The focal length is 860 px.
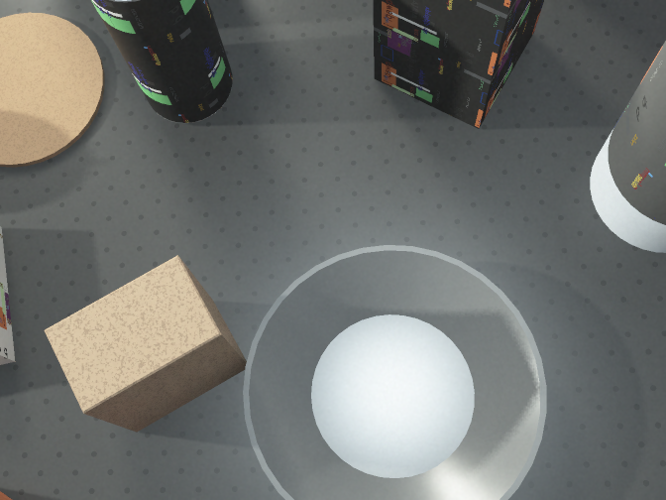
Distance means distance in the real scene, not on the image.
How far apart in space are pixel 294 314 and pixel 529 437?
0.437 feet

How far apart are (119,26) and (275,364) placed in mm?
185

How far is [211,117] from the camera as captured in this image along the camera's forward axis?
20.02 inches

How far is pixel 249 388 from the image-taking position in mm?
436

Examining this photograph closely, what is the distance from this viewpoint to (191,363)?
395 millimetres

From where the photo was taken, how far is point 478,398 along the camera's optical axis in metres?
0.447

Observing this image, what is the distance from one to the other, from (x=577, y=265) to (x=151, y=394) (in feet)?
0.774

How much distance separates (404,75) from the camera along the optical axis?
486 mm

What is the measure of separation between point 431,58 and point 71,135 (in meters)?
0.216

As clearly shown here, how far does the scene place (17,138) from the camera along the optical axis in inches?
19.96

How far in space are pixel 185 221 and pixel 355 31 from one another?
0.155 m

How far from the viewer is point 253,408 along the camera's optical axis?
434 mm

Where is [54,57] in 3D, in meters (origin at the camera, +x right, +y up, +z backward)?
(-0.171, 0.118, -0.522)

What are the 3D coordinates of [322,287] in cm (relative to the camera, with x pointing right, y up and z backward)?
(-0.6, -2.0, -45.5)

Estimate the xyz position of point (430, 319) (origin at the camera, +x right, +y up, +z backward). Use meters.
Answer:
(0.052, -0.037, -0.460)

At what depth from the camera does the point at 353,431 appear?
446 mm

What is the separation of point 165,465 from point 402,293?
0.509 ft

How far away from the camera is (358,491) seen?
0.432 meters
